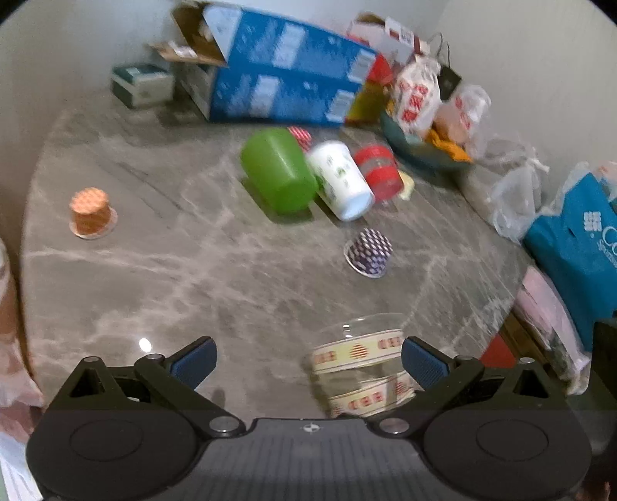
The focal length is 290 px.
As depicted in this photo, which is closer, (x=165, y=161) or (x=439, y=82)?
(x=165, y=161)

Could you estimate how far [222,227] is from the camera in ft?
0.900

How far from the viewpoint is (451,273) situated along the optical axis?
0.363 m

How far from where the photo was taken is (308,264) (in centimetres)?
28.3

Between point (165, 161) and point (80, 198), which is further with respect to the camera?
point (165, 161)

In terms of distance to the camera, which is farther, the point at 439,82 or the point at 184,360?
the point at 439,82

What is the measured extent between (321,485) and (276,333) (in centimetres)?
18.4

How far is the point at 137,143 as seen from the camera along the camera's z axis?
0.320 meters

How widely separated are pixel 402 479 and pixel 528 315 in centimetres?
69.8

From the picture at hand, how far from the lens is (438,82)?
757 millimetres

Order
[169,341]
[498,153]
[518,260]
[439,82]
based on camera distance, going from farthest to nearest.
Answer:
[439,82]
[498,153]
[518,260]
[169,341]

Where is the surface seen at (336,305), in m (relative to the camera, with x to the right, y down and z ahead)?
(0.025, 0.029, 0.262)

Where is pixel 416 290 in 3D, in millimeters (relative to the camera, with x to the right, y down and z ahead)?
(124, 19, 313)

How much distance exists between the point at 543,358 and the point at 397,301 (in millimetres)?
577

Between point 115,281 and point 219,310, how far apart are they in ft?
0.307

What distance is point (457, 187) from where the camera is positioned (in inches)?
23.90

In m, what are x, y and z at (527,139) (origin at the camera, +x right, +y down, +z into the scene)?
(0.705, -0.433, 0.648)

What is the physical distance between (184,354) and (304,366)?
12.4 cm

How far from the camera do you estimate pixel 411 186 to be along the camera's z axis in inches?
17.38

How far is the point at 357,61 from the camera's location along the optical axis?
1.461ft

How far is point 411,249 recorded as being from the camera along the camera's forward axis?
362 mm

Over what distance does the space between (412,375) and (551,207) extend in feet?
2.487

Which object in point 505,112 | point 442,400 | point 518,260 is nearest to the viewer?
point 442,400
